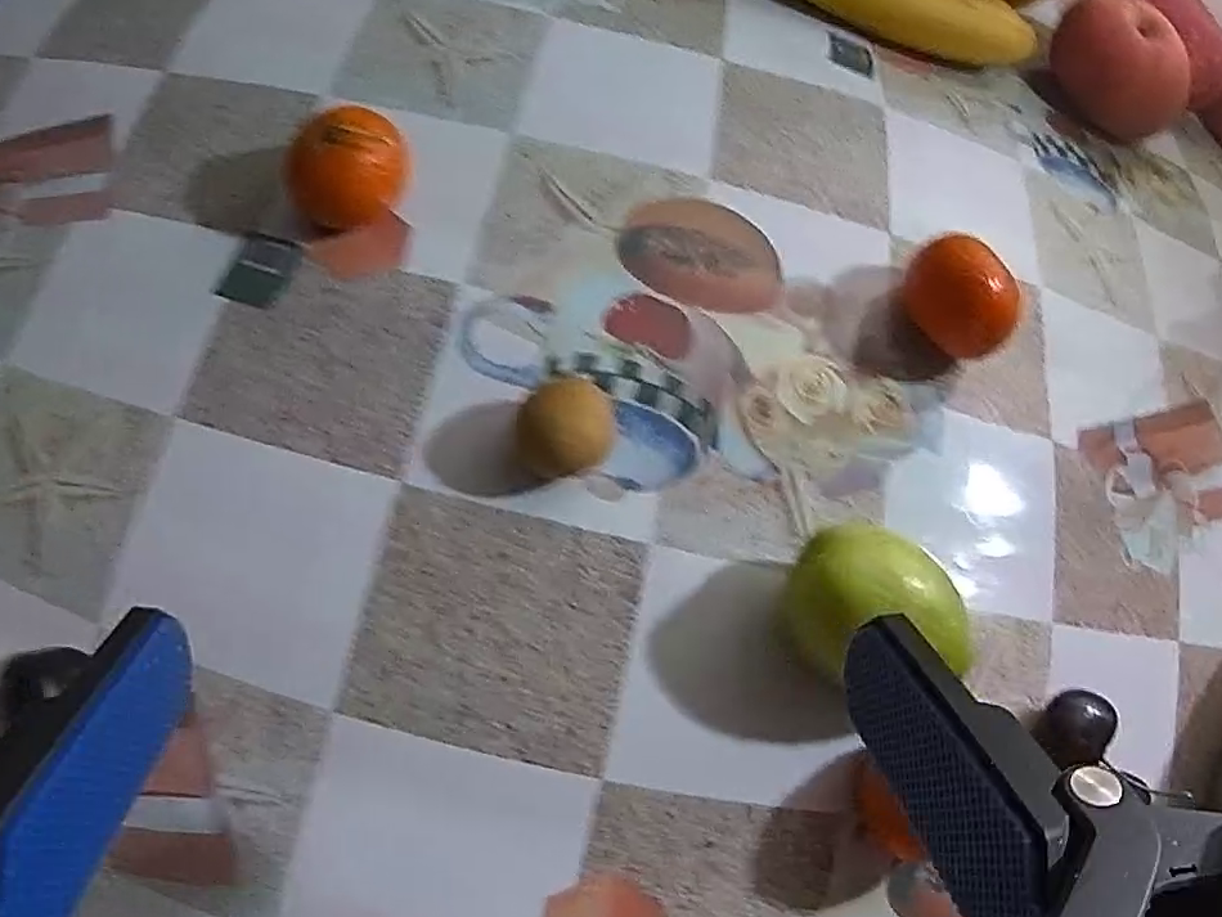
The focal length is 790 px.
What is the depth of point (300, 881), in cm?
15.6
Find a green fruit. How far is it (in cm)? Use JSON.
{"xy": [857, 571], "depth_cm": 16.4}
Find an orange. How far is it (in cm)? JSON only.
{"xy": [350, 160], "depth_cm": 21.2}
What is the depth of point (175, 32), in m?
0.27
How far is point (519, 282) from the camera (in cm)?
22.9
